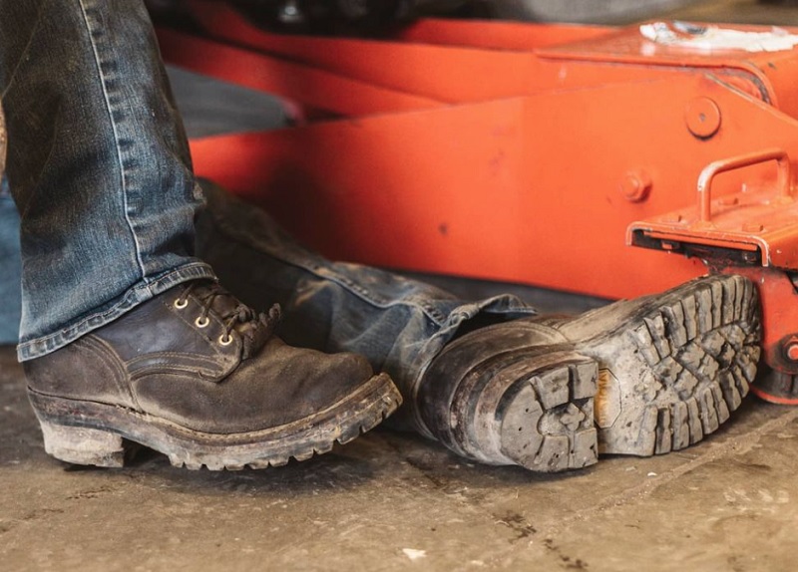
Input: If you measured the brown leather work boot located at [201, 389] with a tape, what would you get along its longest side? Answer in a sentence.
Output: It's 0.30 m long.
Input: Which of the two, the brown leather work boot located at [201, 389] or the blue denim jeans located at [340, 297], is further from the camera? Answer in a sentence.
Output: The farther one is the blue denim jeans.
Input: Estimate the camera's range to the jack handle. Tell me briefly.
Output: About 1.40 m.
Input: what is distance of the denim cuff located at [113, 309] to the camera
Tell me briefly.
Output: Depth: 1.35 m.
